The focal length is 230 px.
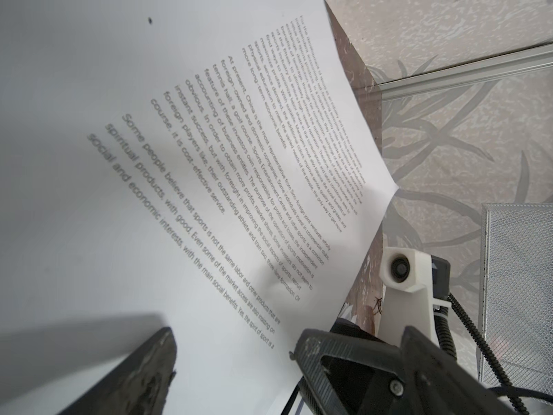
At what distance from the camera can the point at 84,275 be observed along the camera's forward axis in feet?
0.245

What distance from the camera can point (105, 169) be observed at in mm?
79

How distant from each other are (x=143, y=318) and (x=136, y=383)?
2.1cm

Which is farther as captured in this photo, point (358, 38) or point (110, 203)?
point (358, 38)

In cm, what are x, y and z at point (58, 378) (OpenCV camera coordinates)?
(-6.3, 4.6, 7.0)

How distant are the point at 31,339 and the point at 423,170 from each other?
26.42 inches

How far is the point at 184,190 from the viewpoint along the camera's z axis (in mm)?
103

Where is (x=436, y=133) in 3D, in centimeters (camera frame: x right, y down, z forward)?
(38.4, -16.5, 53.9)

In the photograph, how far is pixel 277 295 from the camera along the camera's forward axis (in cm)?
15.6

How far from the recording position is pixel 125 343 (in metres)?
0.085

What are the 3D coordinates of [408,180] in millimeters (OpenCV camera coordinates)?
(342, -65, 584)

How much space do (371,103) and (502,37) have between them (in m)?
0.242

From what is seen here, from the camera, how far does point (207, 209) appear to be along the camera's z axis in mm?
113

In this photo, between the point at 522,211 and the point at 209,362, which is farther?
the point at 522,211

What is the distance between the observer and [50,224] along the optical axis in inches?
2.68

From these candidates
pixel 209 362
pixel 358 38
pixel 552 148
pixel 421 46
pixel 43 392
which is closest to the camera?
pixel 43 392

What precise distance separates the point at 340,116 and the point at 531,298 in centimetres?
61.2

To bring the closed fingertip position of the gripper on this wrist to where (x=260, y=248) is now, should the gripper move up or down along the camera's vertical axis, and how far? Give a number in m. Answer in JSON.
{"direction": "up", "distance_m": 0.027}

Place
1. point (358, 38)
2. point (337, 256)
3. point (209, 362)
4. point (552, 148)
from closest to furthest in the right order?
point (209, 362) → point (337, 256) → point (358, 38) → point (552, 148)

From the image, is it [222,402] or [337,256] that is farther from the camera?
[337,256]

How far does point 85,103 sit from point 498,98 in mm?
690

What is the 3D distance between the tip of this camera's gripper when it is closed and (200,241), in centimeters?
5.5

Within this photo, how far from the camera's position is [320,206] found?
7.77 inches

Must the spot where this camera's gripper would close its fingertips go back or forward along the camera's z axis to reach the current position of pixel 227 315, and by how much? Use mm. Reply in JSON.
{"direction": "forward", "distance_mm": 30}

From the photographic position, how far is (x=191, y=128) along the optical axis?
10.5 centimetres

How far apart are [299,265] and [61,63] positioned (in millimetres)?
155

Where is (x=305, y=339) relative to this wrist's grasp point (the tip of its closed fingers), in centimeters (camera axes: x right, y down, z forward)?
(1.3, 1.7, 3.3)
